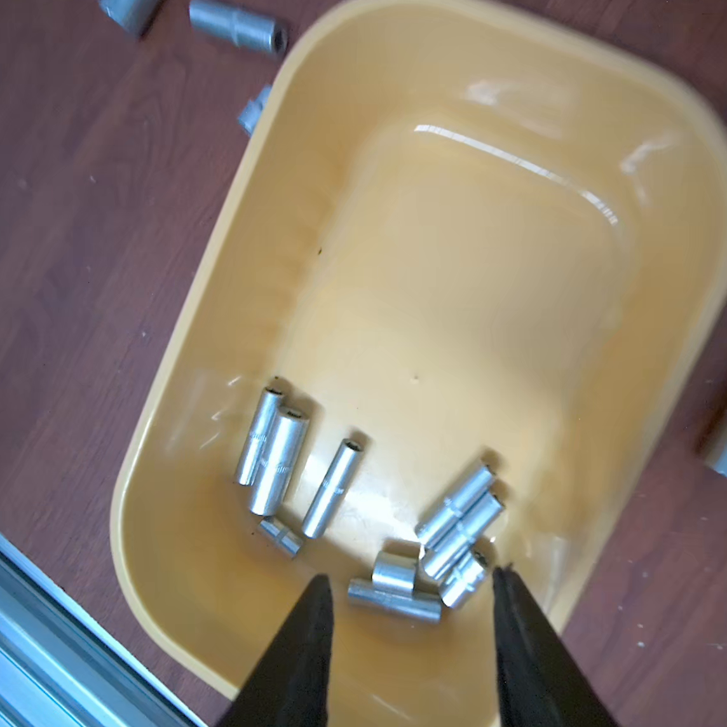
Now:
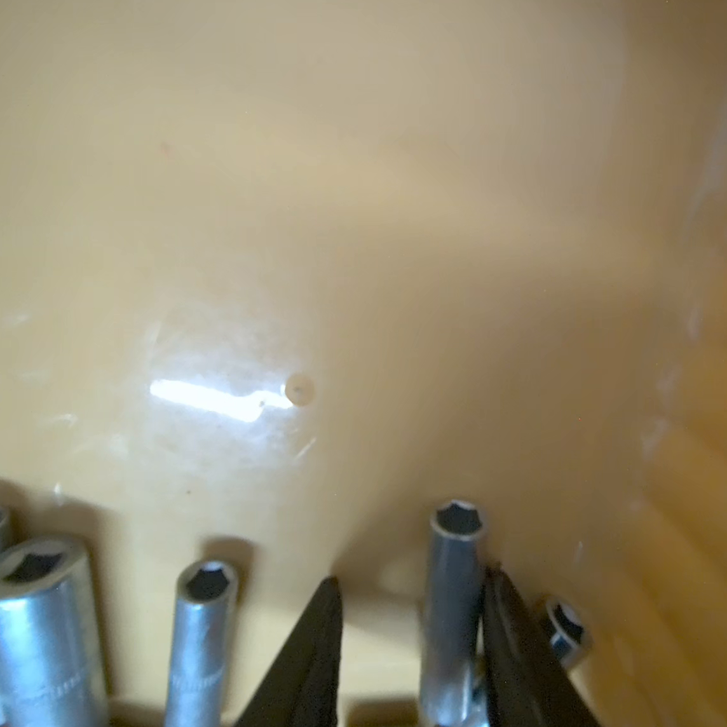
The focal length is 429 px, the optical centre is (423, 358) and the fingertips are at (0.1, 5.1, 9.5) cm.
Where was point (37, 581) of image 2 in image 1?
[294, 418]
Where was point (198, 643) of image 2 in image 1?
[342, 468]
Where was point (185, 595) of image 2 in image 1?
[345, 445]
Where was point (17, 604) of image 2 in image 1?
[287, 421]
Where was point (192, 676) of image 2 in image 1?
[333, 485]
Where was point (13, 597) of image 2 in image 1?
[287, 419]
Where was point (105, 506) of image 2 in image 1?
[320, 404]
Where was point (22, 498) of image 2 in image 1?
[290, 390]
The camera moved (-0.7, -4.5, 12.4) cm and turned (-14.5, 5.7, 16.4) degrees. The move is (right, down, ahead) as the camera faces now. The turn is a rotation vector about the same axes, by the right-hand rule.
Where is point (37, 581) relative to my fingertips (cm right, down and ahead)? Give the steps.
In image 1: (294, 418)
Lens distortion: small
Corrected for the turn = (294, 418) rotated by (14.5, -5.7, -16.4) degrees = (256, 351)
Disparity in y = 351 − 581 = -230 px
Pixels from centre = 351 − 358 = -7 px
Depth = (focal length × move down − pixels from centre × move ahead) / disparity = (429 × (-4.5) − (-7) × 12.4) / (-230) = (-1930.5 − (-86.8)) / (-230) = -1843.7 / (-230) = 8.0 cm
Right of the camera ≈ -7.2 cm
Down from the camera ≈ 3.9 cm
From the fingertips = (right, down, depth) − fingertips = (-7.2, 3.9, 8.0) − (0.1, 5.1, 9.5) = (-7.3, -1.2, -1.5) cm
Between the fingers? no
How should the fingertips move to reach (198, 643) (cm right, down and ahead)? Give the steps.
In image 1: (342, 468)
Lens distortion: small
Corrected for the turn = (342, 468) rotated by (14.5, -5.7, -16.4) degrees = (320, 383)
Disparity in y = 383 − 643 = -260 px
Pixels from centre = 383 − 358 = 25 px
Depth = (focal length × move down − pixels from centre × move ahead) / disparity = (429 × (-4.5) − 25 × 12.4) / (-260) = (-1930.5 − 310) / (-260) = -2240.5 / (-260) = 8.6 cm
Right of the camera ≈ -4.5 cm
Down from the camera ≈ 5.4 cm
From the fingertips = (right, down, depth) − fingertips = (-4.5, 5.4, 8.6) − (0.1, 5.1, 9.5) = (-4.6, 0.3, -0.9) cm
Between the fingers? maybe
